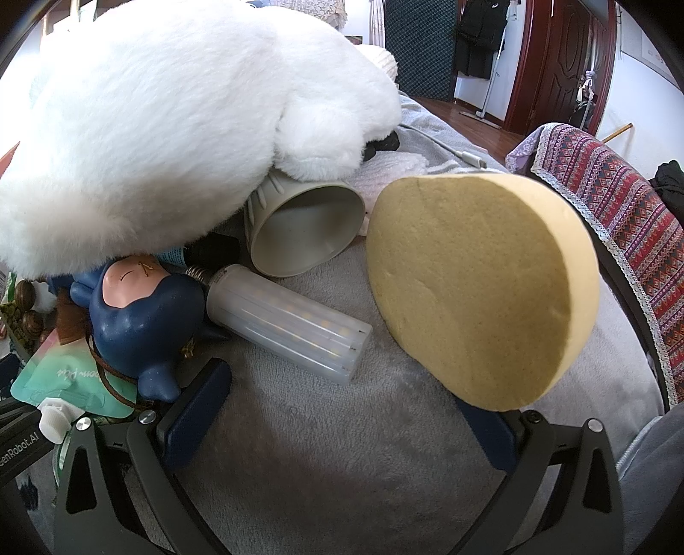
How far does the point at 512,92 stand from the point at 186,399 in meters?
2.83

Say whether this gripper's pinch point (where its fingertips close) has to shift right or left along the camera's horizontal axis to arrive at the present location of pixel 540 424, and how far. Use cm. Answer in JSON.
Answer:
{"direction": "right", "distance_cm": 6.8}

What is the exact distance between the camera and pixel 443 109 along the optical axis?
6.009ft

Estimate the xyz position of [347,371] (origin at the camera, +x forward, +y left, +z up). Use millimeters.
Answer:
(100, -4, -35)

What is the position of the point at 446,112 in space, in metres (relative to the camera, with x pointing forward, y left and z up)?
(1.772, -0.953, 1.473)

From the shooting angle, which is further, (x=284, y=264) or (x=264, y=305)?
(x=284, y=264)

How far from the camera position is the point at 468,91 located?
1926 mm

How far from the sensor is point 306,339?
0.10 metres

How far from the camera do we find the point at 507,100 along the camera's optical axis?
5.304 feet

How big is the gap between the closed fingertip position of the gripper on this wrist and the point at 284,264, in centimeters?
5.6

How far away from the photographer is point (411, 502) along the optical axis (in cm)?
7.5

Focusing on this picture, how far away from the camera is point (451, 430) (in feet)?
0.31

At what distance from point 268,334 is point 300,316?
0.051 ft

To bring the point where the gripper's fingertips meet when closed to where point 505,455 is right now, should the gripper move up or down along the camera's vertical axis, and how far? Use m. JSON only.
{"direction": "down", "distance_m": 0.021}

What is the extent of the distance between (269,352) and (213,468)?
61 millimetres

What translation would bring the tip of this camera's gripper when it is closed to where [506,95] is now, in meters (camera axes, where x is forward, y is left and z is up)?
(1.464, -1.593, 1.786)

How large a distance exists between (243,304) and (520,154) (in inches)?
52.70

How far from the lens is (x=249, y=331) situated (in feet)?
0.34

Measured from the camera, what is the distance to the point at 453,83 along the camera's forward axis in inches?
78.64

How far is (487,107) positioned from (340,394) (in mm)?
2915

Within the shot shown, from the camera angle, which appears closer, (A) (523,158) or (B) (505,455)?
(B) (505,455)

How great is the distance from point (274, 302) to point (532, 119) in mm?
2932

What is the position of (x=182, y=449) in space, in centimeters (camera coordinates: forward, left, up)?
(6.3, 5.1, -5.6)

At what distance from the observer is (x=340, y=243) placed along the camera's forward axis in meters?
0.15

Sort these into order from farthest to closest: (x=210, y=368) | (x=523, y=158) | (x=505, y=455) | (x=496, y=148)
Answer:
1. (x=496, y=148)
2. (x=523, y=158)
3. (x=210, y=368)
4. (x=505, y=455)

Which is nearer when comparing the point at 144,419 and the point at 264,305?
the point at 144,419

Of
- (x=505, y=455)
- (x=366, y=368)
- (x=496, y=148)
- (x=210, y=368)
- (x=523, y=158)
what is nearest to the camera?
(x=505, y=455)
